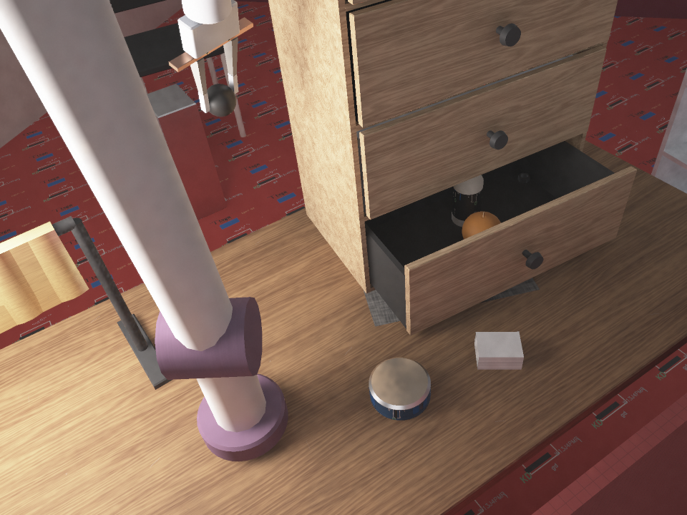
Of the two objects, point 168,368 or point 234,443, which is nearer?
point 168,368

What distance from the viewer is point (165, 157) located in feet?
1.547

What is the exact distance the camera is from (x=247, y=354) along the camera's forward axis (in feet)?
2.108

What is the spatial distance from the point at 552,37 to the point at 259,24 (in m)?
3.420

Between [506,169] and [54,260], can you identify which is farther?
[506,169]

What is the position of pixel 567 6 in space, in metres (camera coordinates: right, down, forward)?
(0.298, -0.334, 0.771)

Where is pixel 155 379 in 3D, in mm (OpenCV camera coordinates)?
(-279, 181, 862)

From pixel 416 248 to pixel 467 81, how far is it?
32.8 centimetres

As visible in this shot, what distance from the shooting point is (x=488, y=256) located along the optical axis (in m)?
0.845

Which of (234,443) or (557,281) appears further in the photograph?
(557,281)

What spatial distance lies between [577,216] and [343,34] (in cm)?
46.9

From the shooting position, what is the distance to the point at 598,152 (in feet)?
3.869

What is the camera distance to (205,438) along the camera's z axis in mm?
760

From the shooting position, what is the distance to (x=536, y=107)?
86.1cm

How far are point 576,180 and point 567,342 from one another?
0.308 meters

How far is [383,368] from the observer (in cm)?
81.1

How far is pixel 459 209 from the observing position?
3.340ft

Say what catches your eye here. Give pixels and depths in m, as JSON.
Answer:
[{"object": "can", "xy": [400, 388], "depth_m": 0.784}]
